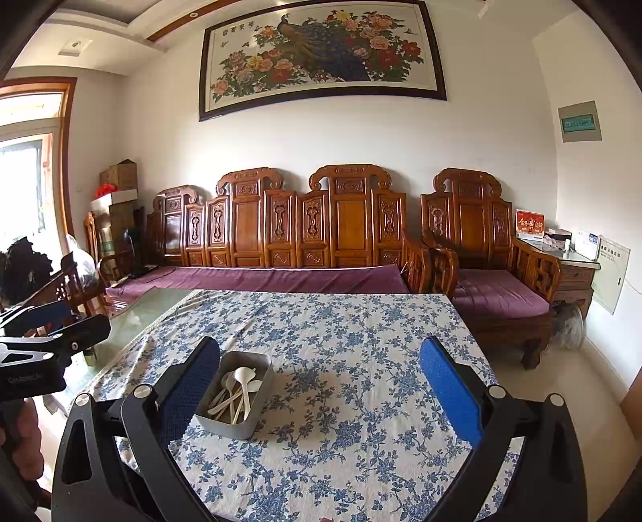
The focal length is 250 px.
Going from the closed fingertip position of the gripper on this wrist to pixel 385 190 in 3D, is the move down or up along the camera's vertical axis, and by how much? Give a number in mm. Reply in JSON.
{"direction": "up", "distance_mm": 540}

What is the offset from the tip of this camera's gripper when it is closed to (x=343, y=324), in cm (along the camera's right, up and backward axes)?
(7.3, -12.8, -61.8)

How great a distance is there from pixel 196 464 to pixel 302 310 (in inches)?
23.62

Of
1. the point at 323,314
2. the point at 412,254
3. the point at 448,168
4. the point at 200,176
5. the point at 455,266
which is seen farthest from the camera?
the point at 200,176

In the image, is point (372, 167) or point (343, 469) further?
point (372, 167)

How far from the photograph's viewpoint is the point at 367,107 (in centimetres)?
135.0

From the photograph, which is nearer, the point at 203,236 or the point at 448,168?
the point at 448,168

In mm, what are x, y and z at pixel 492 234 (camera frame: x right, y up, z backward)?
(1156, 244, -1350)

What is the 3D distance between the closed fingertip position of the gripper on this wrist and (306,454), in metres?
0.35

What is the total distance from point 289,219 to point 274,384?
4.051ft

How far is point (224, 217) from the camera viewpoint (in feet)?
5.49

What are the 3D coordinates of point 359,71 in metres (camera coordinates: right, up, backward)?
(0.265, 1.333, -1.241)

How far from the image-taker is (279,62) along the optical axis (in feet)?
4.21

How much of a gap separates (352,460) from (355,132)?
65.18 inches

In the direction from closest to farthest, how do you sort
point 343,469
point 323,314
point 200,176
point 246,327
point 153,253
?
point 343,469 < point 246,327 < point 323,314 < point 200,176 < point 153,253

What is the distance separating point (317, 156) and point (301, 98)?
448 mm

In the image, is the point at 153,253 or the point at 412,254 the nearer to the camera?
the point at 412,254

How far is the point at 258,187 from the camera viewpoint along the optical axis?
1595mm

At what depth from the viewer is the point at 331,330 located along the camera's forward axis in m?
0.72

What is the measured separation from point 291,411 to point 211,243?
1558mm

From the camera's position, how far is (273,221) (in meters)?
1.61

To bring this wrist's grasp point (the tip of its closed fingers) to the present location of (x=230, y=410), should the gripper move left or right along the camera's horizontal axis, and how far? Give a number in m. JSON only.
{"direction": "left", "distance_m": 0.181}

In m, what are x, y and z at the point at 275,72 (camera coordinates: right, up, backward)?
(-0.311, 1.409, -1.317)

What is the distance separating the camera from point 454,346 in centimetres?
58.7

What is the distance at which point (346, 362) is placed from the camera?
0.58m

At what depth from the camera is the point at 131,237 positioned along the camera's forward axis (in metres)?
1.55

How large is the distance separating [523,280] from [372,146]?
4.264 ft
